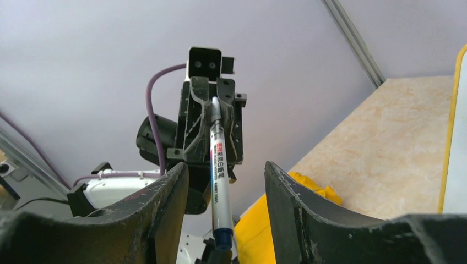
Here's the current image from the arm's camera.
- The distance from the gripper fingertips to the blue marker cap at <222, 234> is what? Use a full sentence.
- Measured at the fingertips, my distance to the blue marker cap at <222, 234> is 4.2 cm.
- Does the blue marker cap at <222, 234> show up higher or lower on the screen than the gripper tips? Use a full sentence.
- In the image, the blue marker cap at <222, 234> appears lower than the gripper tips.
